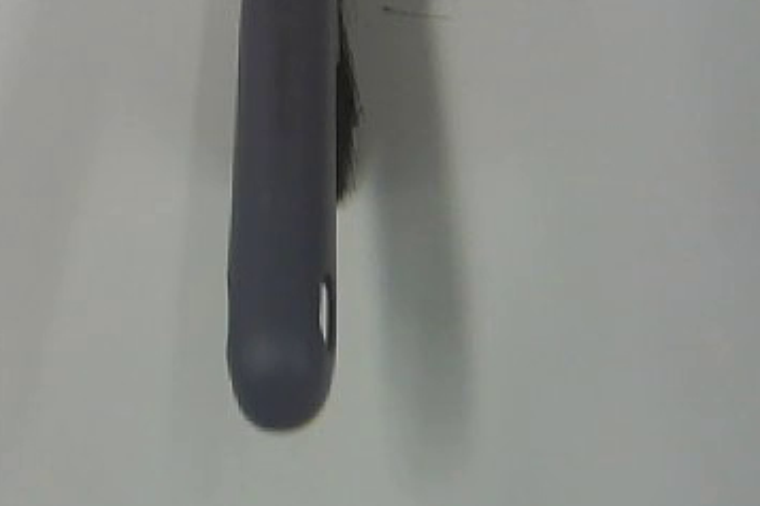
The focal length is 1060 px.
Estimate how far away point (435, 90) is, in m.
0.440
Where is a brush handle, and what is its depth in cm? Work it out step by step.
Pixel: (279, 275)
Opposite edges: (234, 176), (332, 177)
Size in the image = sqrt((332 - 234)^2 + (177 - 176)^2) = 98 px
Real size: about 2.6 cm
Depth = focal length * real size / size in the image = 1060 * 2.6 / 98 = 28.1 cm
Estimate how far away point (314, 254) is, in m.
0.273
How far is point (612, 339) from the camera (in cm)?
40.1
